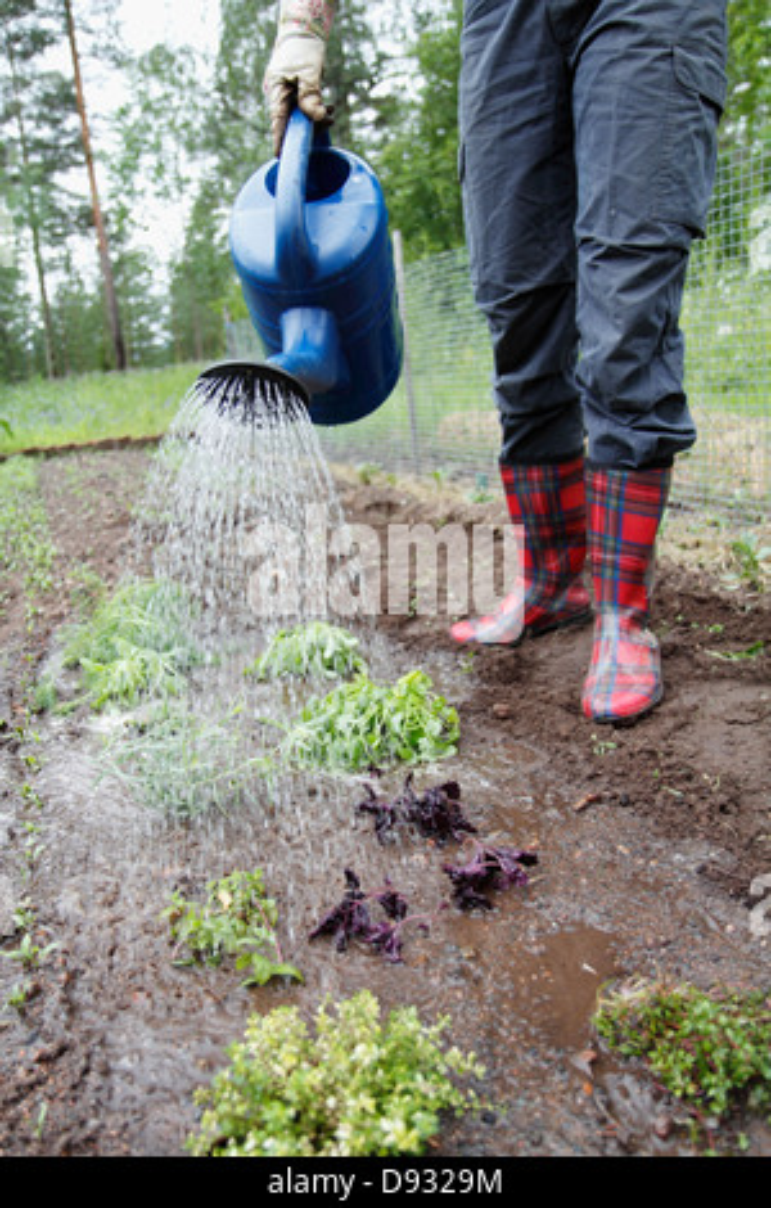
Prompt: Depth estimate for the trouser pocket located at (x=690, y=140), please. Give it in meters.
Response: About 1.271 meters.

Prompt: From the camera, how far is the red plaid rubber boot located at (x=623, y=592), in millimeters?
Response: About 1453 millimeters.

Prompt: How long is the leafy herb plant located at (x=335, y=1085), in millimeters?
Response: About 230 millimeters.

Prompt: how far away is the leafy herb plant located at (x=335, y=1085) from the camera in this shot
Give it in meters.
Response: About 0.883 meters.

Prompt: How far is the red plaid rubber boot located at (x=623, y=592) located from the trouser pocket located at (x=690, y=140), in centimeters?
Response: About 56.3 centimeters.

